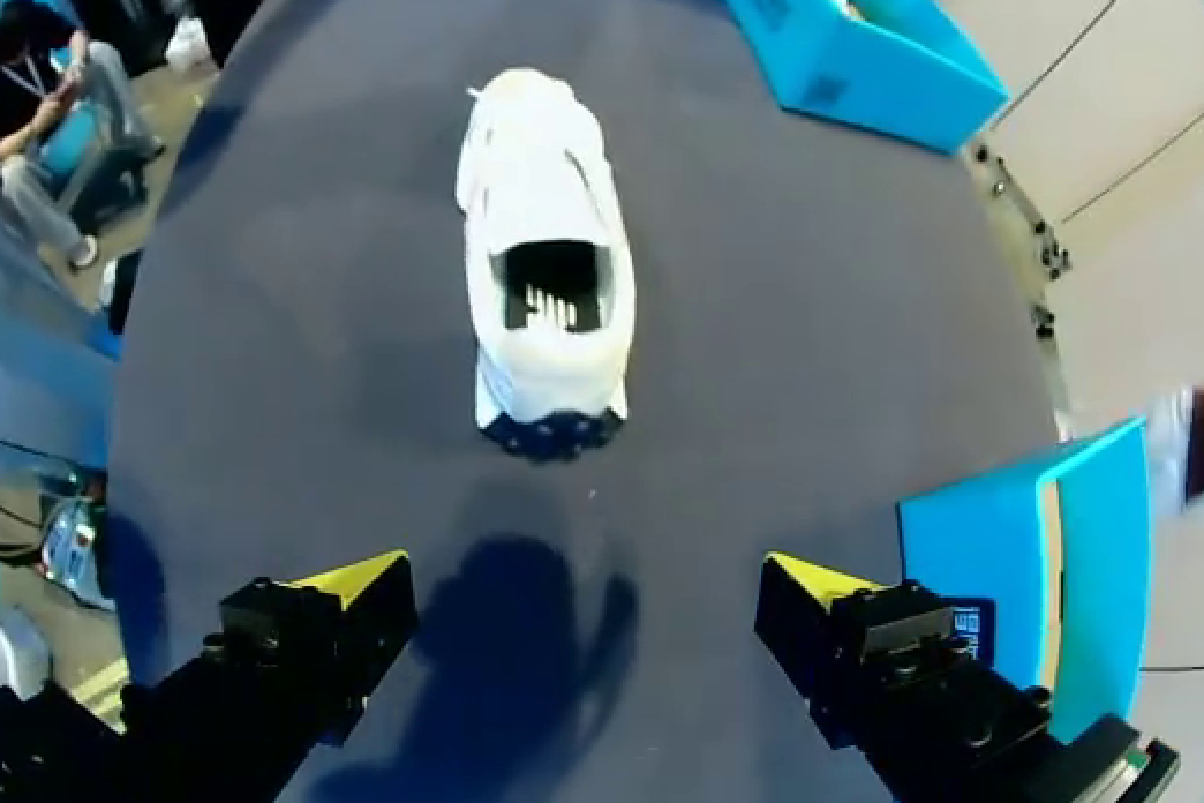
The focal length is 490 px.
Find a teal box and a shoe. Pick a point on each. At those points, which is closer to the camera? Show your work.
Teal box: pixel (896, 70), depth ≈ 35.0 cm
Shoe: pixel (547, 257), depth ≈ 29.8 cm
Depths: 29.8 < 35.0
Closer to the camera: shoe
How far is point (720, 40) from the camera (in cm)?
45.5
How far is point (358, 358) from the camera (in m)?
0.305
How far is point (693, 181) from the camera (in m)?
0.381
